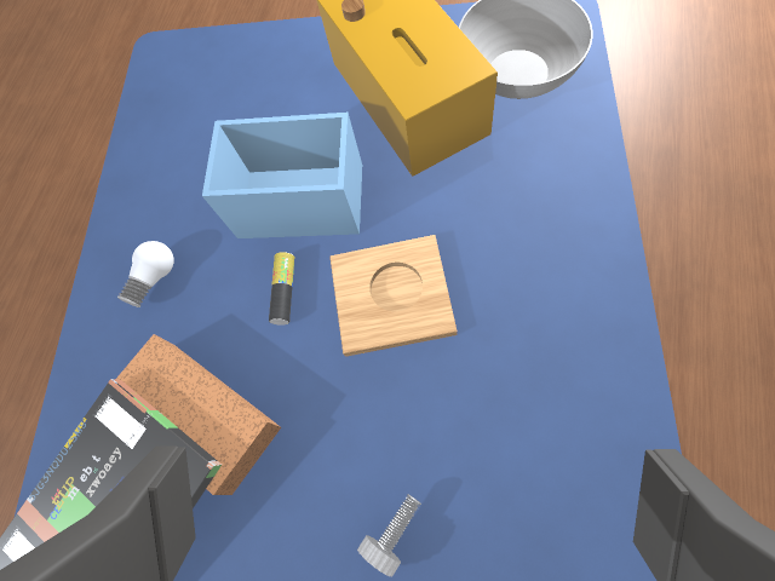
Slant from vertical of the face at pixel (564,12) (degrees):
19°
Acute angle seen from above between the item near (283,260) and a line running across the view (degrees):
90°
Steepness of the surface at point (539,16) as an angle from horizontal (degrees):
58°
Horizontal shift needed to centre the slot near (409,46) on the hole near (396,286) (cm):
15.6 centimeters
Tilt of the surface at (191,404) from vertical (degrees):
90°
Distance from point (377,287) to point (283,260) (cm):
6.8 centimeters
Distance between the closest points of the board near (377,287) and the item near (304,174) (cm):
1.7 centimeters
